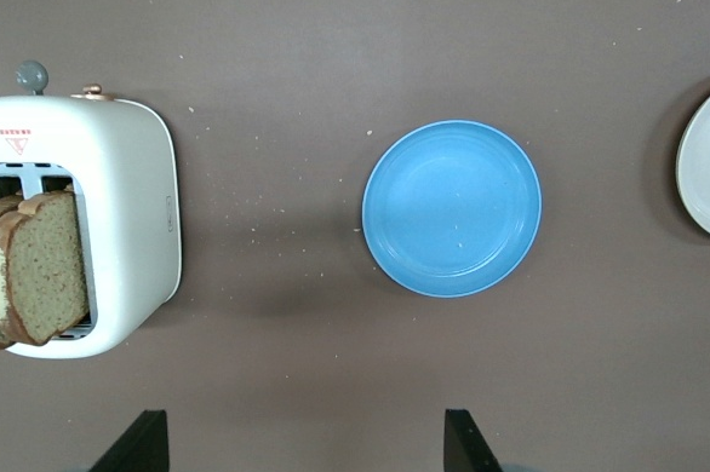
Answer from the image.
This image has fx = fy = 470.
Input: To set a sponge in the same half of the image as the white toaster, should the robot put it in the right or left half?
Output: left
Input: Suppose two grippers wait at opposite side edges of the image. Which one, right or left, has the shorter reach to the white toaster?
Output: left
